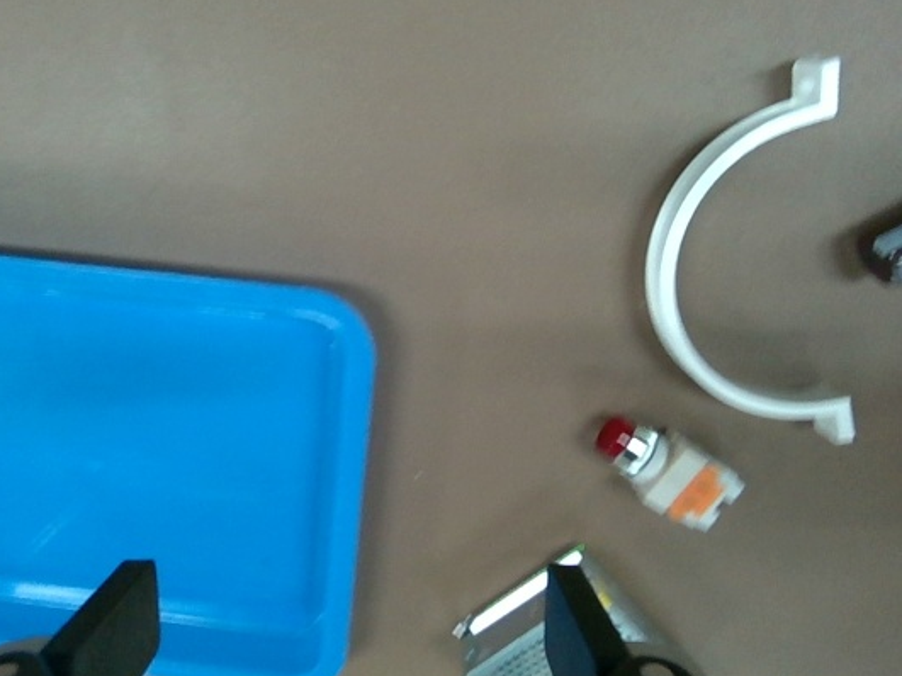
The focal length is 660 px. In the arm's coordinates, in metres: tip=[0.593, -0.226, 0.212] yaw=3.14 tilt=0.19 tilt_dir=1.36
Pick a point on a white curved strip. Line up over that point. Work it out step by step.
White curved strip: pixel (816, 75)
Going straight down, the gripper lands at: (389, 354)
Offset right in the picture ≈ 0.202 m
Offset up in the picture ≈ 0.140 m
Picture right, in the arm's axes = (cos(yaw), sin(yaw)) = (cos(3.14), sin(3.14)) = (-1.000, 0.002)
Picture up, in the arm's axes = (-sin(yaw), cos(yaw)) = (-0.002, -1.000)
Move = offset right · picture right + offset up · picture up = 0.202 · (-1.000, 0.002) + 0.140 · (-0.002, -1.000) = (-0.202, -0.140) m
New position = tip + move = (0.593, -0.226) + (-0.202, -0.140) = (0.391, -0.366) m
Length of the move = √((-0.202)² + (-0.140)²) = 0.246 m
Already lined up (within 0.02 m)? 0.246 ≥ 0.02, so no
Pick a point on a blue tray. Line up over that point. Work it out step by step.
Blue tray: pixel (56, 420)
Going straight down, the gripper lands at: (389, 354)
Offset right in the picture ≈ -0.202 m
Offset up in the picture ≈ -0.040 m
Picture right, in the arm's axes = (cos(yaw), sin(yaw)) = (cos(3.14), sin(3.14)) = (-1.000, 0.002)
Picture up, in the arm's axes = (-sin(yaw), cos(yaw)) = (-0.002, -1.000)
Move = offset right · picture right + offset up · picture up = -0.202 · (-1.000, 0.002) + (-0.040) · (-0.002, -1.000) = (0.202, 0.040) m
New position = tip + move = (0.593, -0.226) + (0.202, 0.040) = (0.795, -0.186) m
Length of the move = √(0.202² + 0.040²) = 0.206 m
Already lined up (within 0.02 m)? 0.206 ≥ 0.02, so no
